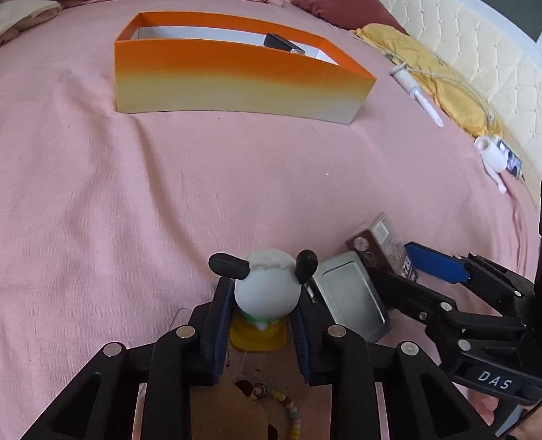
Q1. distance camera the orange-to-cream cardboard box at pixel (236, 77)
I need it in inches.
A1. 6.6in

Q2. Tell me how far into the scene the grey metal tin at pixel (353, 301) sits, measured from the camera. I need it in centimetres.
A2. 11.4cm

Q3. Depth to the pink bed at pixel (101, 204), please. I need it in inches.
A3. 4.4in

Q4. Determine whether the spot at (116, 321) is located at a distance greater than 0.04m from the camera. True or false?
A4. true

